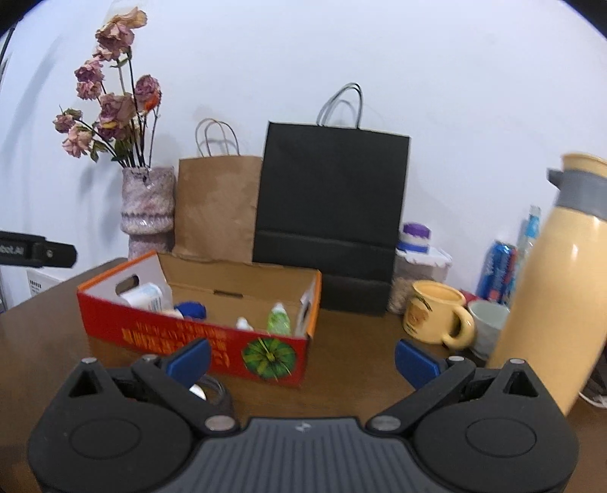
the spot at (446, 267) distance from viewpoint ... 47.3 cm.
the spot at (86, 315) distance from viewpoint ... 30.6 cm.
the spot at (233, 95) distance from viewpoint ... 53.4 cm.
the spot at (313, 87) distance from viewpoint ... 50.8 cm.
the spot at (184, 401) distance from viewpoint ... 6.3 cm.
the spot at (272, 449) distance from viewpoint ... 4.8 cm.
